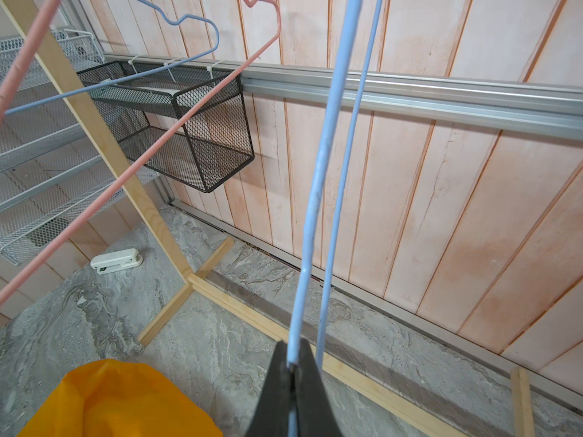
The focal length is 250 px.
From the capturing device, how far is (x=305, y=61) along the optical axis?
1.078ft

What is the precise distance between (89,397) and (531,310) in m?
0.64

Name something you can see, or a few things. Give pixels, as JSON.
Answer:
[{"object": "blue hanger", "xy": [314, 190]}]

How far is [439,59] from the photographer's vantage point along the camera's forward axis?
0.25 m

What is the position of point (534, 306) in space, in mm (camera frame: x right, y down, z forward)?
(341, 115, 340)

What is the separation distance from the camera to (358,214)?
42.8cm

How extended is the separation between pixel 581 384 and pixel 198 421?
556 millimetres

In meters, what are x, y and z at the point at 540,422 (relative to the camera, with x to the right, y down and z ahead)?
(0.352, 0.268, 0.345)

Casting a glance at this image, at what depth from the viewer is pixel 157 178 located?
75.7 centimetres

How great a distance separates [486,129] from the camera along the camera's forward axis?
0.27 meters

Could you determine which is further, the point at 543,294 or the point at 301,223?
the point at 301,223

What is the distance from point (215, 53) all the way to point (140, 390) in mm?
518

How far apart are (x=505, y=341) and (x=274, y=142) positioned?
0.49 metres

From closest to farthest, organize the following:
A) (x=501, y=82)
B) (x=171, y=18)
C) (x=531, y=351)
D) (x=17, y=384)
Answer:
(x=501, y=82) < (x=531, y=351) < (x=171, y=18) < (x=17, y=384)

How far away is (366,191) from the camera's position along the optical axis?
394mm

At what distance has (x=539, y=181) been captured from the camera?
0.878ft

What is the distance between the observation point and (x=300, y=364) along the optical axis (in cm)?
7.5

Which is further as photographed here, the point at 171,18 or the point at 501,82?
the point at 171,18
